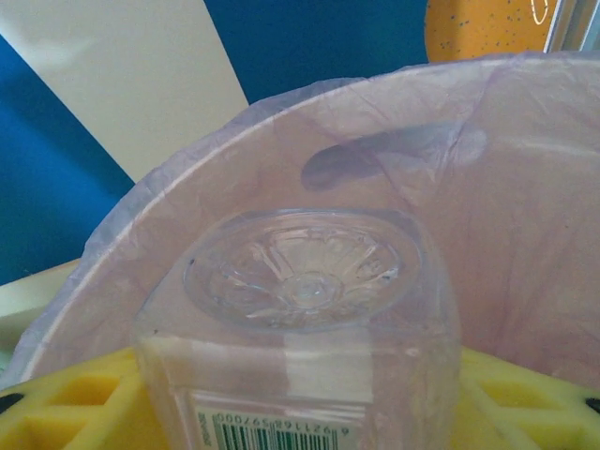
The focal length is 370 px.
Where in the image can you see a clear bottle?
(300, 309)

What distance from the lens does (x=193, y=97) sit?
279 mm

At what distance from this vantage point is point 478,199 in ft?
0.628

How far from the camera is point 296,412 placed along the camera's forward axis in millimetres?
60

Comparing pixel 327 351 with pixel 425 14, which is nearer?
pixel 327 351

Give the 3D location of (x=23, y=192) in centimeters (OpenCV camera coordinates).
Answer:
(-23.5, -2.8, 31.2)

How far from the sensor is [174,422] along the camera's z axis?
68 millimetres

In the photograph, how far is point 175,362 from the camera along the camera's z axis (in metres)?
0.062

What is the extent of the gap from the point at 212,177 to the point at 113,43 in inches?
6.00

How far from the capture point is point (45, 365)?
0.380 ft

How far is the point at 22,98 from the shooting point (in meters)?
0.254

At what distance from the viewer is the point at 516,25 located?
288mm

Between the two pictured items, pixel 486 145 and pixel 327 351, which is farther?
pixel 486 145

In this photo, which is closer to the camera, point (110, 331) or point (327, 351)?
point (327, 351)

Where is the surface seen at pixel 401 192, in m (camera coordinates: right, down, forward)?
(0.056, -0.018, 0.201)

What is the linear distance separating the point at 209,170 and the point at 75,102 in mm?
176

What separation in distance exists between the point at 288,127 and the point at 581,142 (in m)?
0.123

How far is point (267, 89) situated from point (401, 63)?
10.9 centimetres

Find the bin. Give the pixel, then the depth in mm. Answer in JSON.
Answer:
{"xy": [525, 187], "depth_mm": 178}
